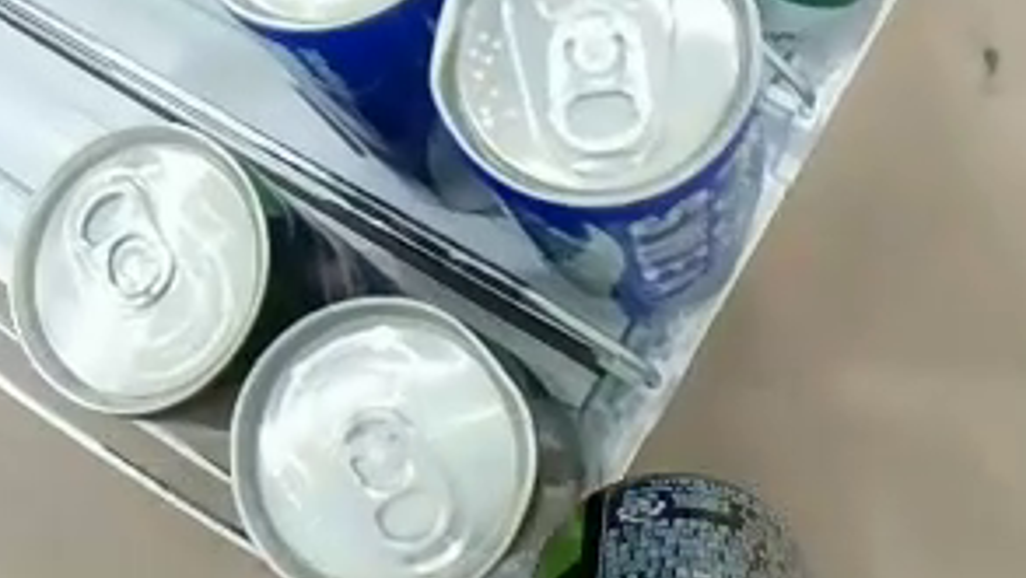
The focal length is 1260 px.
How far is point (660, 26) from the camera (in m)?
0.19
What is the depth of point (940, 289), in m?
0.33
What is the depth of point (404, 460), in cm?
20.4
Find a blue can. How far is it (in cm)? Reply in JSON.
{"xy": [597, 68], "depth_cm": 19.2}
